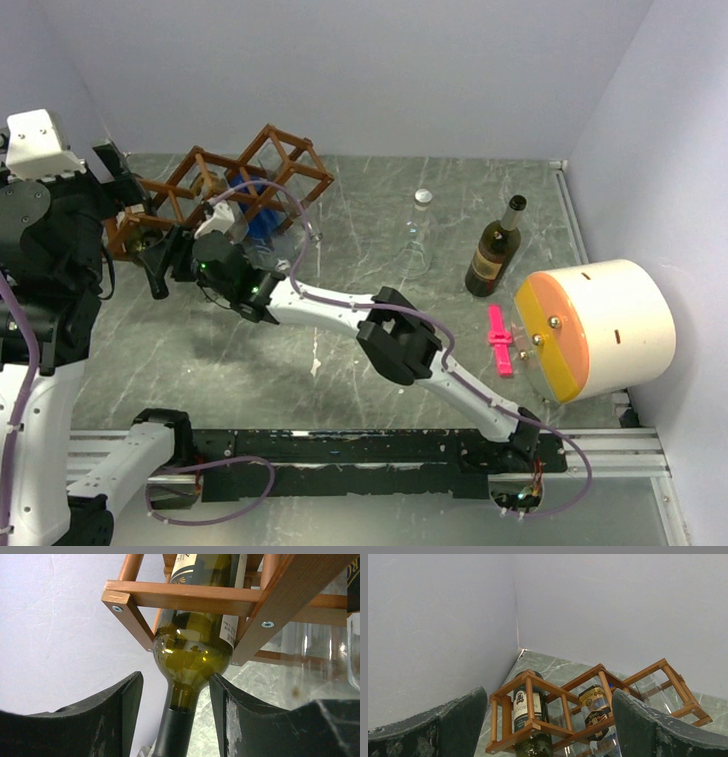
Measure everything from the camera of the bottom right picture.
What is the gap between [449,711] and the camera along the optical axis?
0.316 ft

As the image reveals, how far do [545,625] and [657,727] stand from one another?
0.685m

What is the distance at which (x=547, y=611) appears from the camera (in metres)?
0.714

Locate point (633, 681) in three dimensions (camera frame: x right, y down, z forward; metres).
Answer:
(0.207, 0.064, 0.523)

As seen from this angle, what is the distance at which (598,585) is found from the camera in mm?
603

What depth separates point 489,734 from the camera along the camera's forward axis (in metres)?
0.603

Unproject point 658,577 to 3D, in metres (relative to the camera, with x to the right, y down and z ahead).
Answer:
(0.272, -0.193, 0.538)

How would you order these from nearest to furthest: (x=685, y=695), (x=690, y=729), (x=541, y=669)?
(x=690, y=729), (x=685, y=695), (x=541, y=669)

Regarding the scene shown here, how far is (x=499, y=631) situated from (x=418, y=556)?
335 mm

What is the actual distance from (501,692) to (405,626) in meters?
0.223

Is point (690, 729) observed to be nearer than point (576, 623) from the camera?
Yes

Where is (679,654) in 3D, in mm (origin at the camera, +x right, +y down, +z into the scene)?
(401, -2, 654)

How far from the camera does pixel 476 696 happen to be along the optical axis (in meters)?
0.127

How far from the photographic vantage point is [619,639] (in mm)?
692

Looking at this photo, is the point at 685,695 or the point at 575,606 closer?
the point at 685,695

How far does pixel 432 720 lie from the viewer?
85 millimetres

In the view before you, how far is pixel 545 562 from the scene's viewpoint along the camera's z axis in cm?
61.0

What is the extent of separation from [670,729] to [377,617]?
0.357m

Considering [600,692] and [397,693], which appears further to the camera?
[600,692]

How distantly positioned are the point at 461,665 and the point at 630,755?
0.461 m

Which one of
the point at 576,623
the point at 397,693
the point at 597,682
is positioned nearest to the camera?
the point at 397,693

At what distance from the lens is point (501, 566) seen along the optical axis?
58.2 cm

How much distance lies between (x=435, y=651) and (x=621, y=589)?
47.0cm
